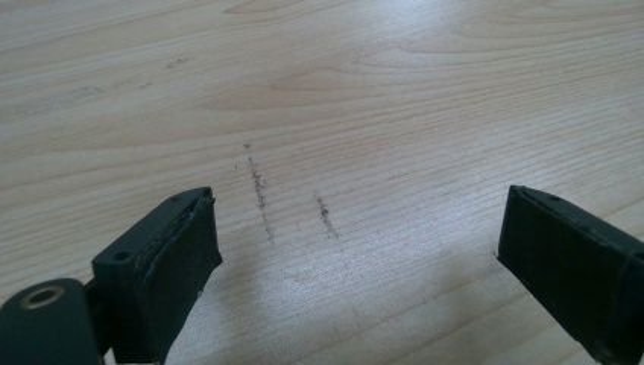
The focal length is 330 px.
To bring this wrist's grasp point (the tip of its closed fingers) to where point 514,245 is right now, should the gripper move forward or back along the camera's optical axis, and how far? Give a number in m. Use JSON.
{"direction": "back", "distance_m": 0.024}

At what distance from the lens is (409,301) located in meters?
0.108

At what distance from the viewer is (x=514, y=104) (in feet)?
0.466

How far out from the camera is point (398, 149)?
0.435 feet

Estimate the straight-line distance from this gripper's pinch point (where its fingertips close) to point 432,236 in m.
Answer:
0.032

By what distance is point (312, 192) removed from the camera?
0.125 m

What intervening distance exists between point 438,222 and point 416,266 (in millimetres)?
18

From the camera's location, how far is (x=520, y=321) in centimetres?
10.5

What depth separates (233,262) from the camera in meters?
0.114

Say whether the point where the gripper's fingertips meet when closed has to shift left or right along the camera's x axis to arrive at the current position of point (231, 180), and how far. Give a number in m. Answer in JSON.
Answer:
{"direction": "left", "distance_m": 0.045}

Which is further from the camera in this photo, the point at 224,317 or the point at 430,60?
the point at 430,60

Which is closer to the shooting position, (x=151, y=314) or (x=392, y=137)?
(x=151, y=314)

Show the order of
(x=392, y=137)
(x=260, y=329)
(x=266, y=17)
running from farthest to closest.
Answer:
1. (x=266, y=17)
2. (x=392, y=137)
3. (x=260, y=329)

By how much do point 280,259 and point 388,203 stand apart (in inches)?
1.74

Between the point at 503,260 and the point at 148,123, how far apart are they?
0.147 m

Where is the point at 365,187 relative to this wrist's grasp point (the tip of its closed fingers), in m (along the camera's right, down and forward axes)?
(0.007, -0.005, 0.012)

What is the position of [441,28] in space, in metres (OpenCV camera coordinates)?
(0.059, -0.076, 0.161)

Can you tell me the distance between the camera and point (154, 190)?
0.126 metres

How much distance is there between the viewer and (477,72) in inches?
5.89

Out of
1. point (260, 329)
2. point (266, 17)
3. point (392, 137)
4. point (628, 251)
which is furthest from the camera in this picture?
point (266, 17)

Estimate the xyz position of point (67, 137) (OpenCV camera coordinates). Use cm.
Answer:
(-10.6, -1.9, 13.6)

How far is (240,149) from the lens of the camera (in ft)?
0.437

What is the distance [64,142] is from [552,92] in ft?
0.688

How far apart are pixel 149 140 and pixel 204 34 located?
6.3 cm

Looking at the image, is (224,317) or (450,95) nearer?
(224,317)

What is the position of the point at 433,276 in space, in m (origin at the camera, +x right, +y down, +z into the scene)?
(0.038, 0.032, 0.112)

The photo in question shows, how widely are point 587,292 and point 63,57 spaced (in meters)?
0.214
